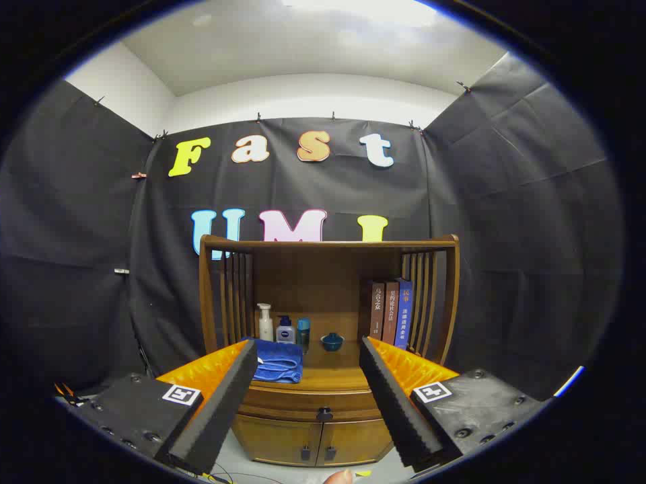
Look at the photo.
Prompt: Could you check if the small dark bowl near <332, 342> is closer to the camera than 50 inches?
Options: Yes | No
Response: Yes

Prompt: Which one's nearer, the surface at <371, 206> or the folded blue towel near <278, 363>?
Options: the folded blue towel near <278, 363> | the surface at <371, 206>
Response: the folded blue towel near <278, 363>

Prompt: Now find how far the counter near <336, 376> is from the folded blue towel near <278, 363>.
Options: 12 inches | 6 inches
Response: 6 inches

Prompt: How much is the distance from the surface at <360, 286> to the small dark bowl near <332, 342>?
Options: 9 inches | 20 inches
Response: 9 inches

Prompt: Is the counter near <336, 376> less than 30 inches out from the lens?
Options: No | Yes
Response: Yes

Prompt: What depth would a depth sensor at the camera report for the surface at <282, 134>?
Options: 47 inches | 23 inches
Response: 47 inches

